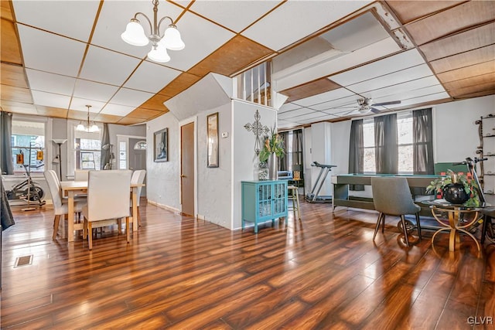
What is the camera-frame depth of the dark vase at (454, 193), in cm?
304.1
